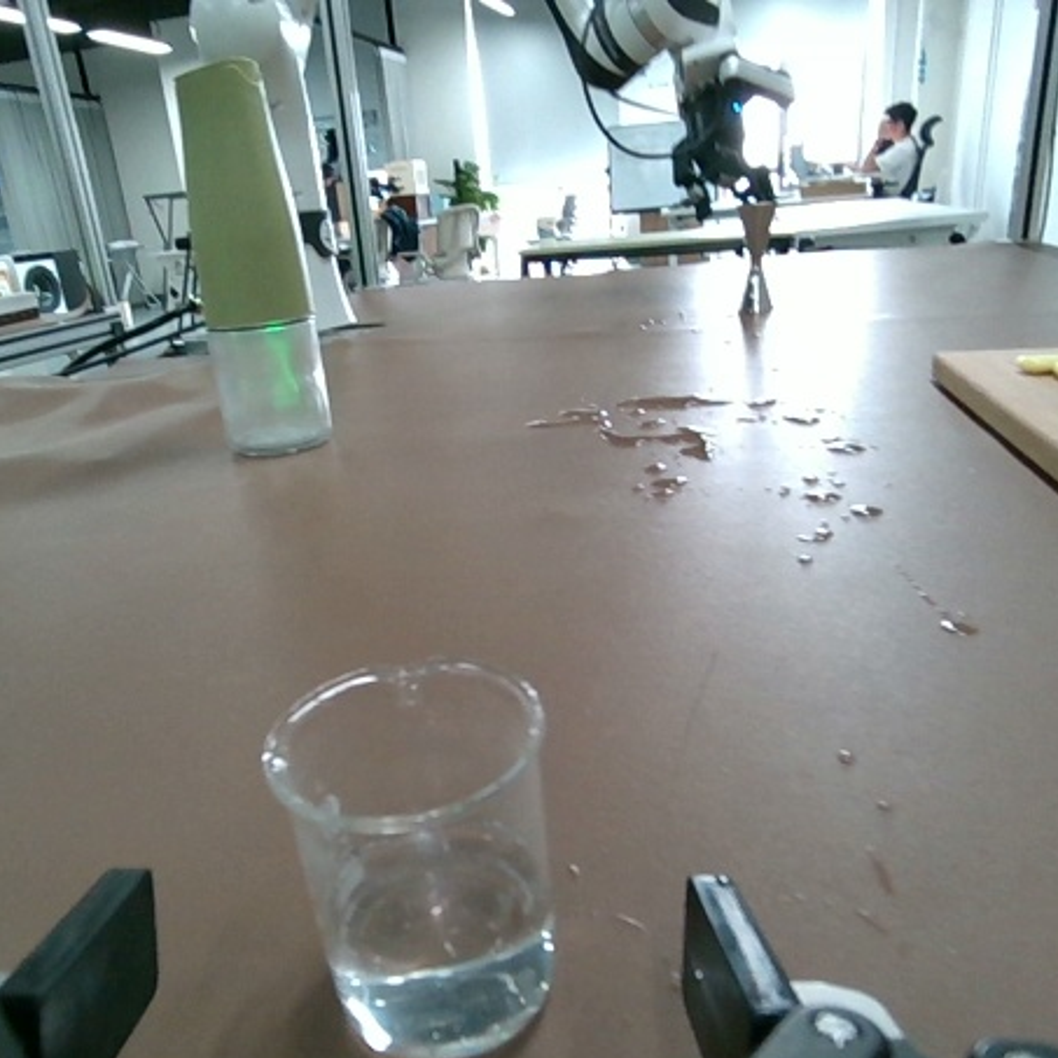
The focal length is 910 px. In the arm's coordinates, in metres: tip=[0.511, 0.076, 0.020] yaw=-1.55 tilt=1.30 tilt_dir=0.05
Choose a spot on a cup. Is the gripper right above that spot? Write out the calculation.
Cup: at (400, 769)
Where the gripper would land: (448, 1012)
Gap right in the image ≈ -0.005 m
Gap up in the image ≈ 0.024 m
Image right, in the arm's axes = (cos(yaw), sin(yaw)) = (cos(-1.55), sin(-1.55)) = (0.021, -1.000)
Image up, in the arm's axes = (-sin(yaw), cos(yaw)) = (1.000, 0.021)
Move = gap right · image right + gap up · image up = -0.005 · (0.021, -1.000) + 0.024 · (1.000, 0.021) = (0.024, 0.006) m
Target = tip + move = (0.511, 0.076) + (0.024, 0.006) = (0.535, 0.082) m
Distance to move = √(0.024² + 0.006²) = 0.025 m
Lined up (within 0.02 m)? 0.025 ≥ 0.02, so no
